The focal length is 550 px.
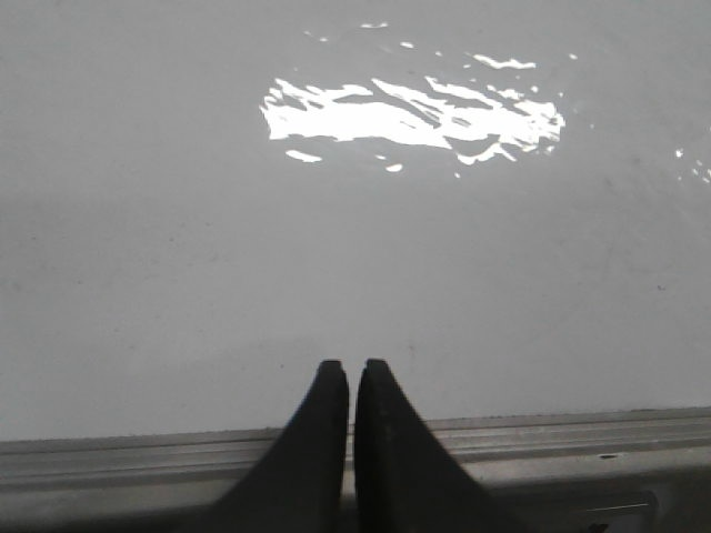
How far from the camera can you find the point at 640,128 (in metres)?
0.203

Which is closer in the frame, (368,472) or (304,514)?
(304,514)

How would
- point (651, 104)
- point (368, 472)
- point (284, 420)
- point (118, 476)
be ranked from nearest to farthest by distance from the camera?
point (368, 472) < point (118, 476) < point (284, 420) < point (651, 104)

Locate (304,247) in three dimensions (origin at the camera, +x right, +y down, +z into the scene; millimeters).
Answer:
(-16, 1, 174)

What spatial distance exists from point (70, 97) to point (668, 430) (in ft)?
0.709

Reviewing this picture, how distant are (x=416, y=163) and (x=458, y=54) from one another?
4.4cm

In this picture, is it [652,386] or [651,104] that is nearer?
[652,386]

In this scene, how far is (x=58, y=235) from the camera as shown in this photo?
161mm

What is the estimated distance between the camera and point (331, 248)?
0.574ft

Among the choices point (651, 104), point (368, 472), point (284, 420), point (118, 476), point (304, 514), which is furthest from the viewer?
point (651, 104)

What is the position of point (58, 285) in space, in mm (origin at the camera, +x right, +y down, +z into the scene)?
(-86, 12, 159)

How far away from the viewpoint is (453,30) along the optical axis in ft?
0.643

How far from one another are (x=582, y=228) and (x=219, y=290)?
125 mm

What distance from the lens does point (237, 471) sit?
0.142 m

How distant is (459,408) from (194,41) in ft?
0.473

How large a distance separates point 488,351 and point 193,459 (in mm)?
94

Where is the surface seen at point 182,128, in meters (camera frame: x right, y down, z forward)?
(-0.054, -0.036, 0.173)

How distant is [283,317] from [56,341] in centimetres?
6.4

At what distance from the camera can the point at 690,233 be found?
0.654ft

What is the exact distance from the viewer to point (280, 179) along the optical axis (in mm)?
176

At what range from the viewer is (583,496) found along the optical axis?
17.4cm

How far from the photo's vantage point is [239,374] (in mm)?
164

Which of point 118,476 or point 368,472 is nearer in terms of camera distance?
point 368,472
